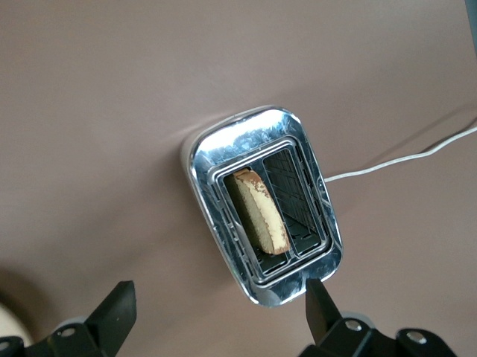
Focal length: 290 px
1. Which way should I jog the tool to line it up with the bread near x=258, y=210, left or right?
right
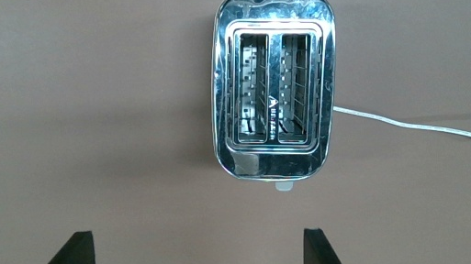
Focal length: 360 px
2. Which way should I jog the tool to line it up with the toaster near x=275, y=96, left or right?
right
